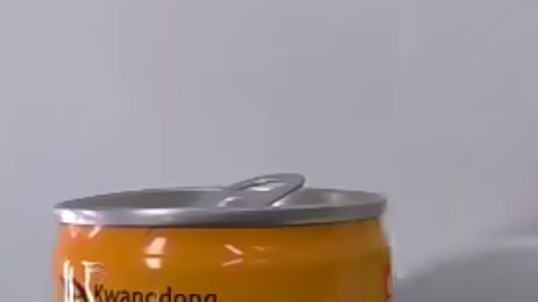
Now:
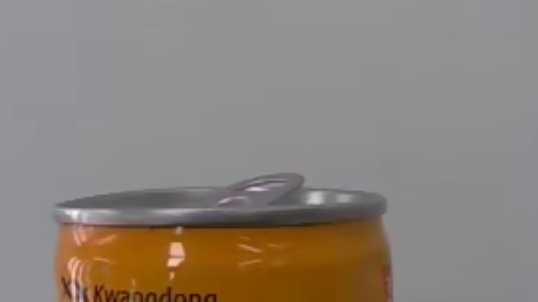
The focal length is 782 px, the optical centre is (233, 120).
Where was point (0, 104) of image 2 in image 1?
[102, 12]
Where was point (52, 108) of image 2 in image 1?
[132, 7]
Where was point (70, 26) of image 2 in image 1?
out of view
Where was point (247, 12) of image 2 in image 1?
out of view
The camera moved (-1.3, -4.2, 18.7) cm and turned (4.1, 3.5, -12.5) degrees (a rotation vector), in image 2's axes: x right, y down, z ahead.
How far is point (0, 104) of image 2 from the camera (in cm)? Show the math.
Same point in image 1: (102, 12)
Lens distortion: small
Without the rotation = (102, 12) rotated by (-4.1, -3.5, 12.5) degrees = (75, 36)
Shift in x = 75 - 0 = 75 px
Pixels from centre = 75 - 233 = -158 px
Depth = (focal length · move right - pixels from centre · move ahead) / shift = (782 · (-1.3) - (-158) · 18.7) / 75 = (-1016.6 - (-2954.6)) / 75 = 1938 / 75 = 25.8 cm
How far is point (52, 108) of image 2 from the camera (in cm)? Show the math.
Same point in image 1: (132, 7)
Lens distortion: small
Without the rotation = (132, 7) rotated by (-4.1, -3.5, 12.5) degrees = (105, 38)
Shift in y = 38 - 108 = -70 px
Pixels from centre = 38 - 120 = -82 px
Depth = (focal length · move down - pixels from centre · move ahead) / shift = (782 · (-4.2) - (-82) · 18.7) / (-70) = (-3284.4 - (-1533.4)) / (-70) = -1751 / (-70) = 25.0 cm
